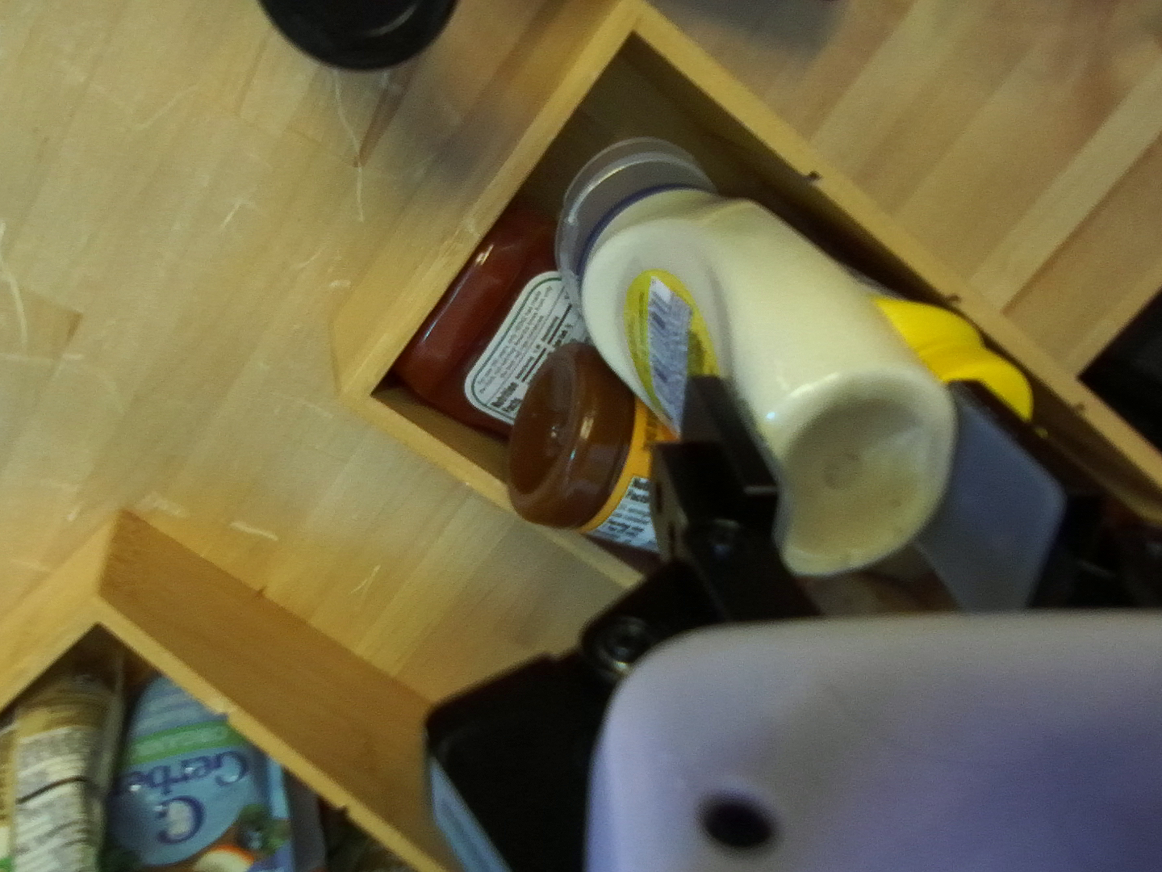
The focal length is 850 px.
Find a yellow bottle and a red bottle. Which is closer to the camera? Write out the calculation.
Yellow bottle: pixel (961, 347), depth ≈ 22.1 cm
Red bottle: pixel (486, 333), depth ≈ 27.0 cm
Depths: 22.1 < 27.0
Answer: yellow bottle
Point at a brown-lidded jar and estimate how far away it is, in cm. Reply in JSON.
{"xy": [569, 437], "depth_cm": 24.0}
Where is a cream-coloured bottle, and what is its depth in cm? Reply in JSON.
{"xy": [777, 323], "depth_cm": 16.1}
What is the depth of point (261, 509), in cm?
35.4
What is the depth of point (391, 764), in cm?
36.8
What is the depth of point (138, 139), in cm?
27.4
